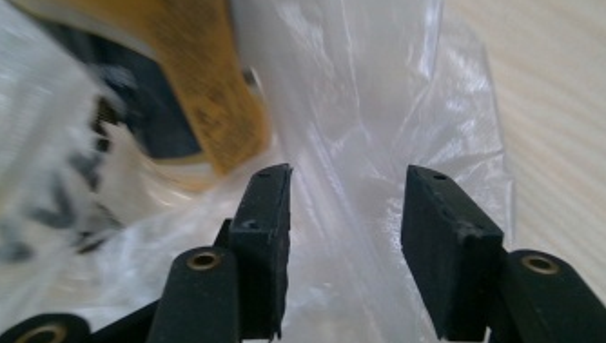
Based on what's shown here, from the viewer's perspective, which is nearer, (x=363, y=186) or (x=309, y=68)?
(x=363, y=186)

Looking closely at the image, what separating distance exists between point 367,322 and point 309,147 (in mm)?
85

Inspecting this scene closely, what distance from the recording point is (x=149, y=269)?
166 mm

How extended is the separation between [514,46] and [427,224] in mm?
190

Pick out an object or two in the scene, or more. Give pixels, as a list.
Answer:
- bottle [196, 66]

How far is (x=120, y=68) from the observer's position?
11.6cm

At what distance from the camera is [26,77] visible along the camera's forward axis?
0.22m

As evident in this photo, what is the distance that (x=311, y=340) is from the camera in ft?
0.52

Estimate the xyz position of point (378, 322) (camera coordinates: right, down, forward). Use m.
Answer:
(0.031, 0.063, 0.164)

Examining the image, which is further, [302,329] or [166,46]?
[302,329]

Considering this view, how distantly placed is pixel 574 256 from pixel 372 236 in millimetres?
92

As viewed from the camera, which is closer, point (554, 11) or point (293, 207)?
point (293, 207)

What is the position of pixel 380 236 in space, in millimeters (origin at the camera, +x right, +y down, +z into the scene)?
(35, 29, 178)

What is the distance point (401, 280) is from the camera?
6.63 inches

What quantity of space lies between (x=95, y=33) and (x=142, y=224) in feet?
0.32

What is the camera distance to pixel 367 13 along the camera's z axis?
236mm

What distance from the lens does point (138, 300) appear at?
0.16 m

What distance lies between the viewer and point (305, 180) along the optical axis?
0.622ft
